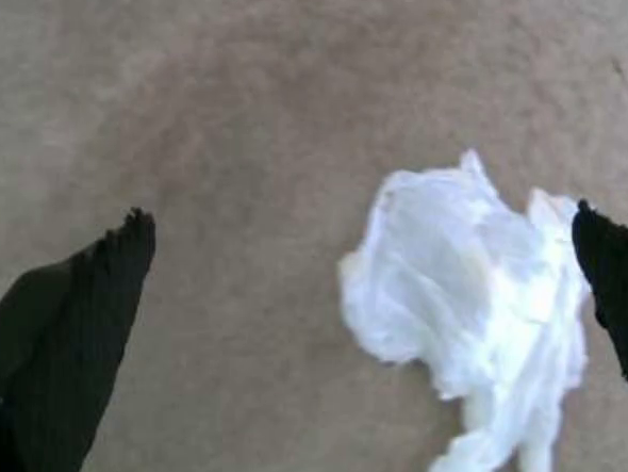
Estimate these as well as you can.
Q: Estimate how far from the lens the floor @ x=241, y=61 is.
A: approximately 24.7cm
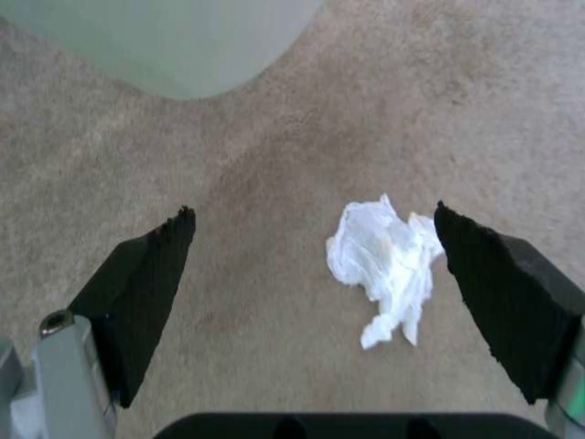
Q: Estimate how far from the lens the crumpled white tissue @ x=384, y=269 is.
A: approximately 26.2cm
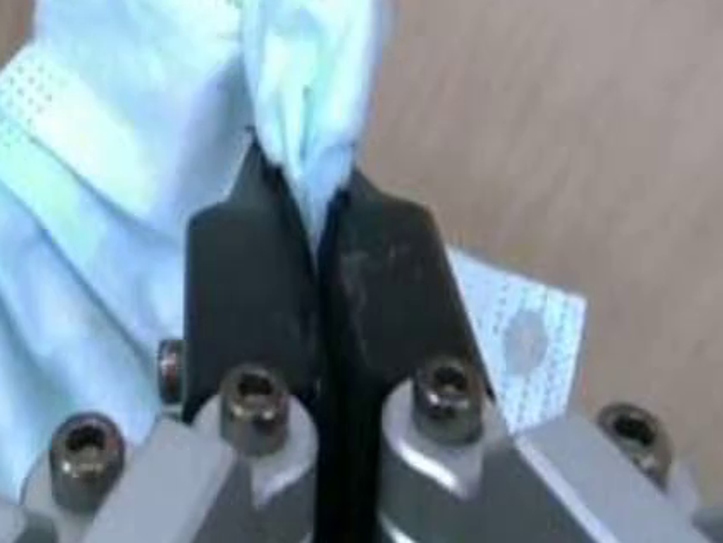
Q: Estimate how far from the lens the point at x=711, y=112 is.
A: approximately 39.7cm
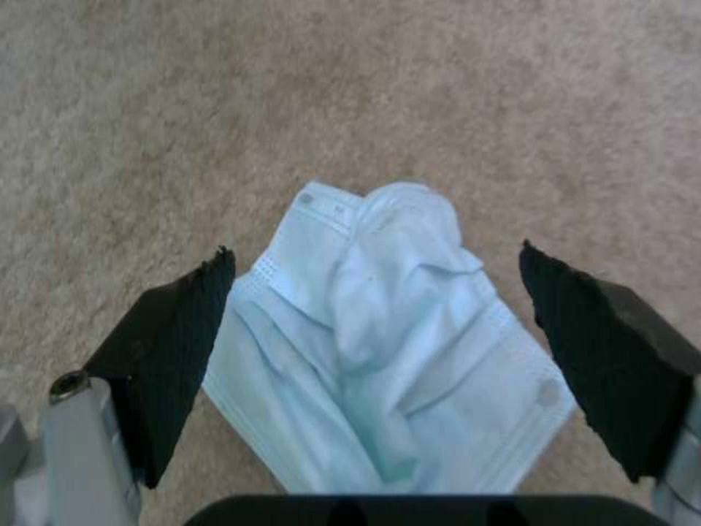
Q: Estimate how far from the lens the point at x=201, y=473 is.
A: approximately 13.1cm
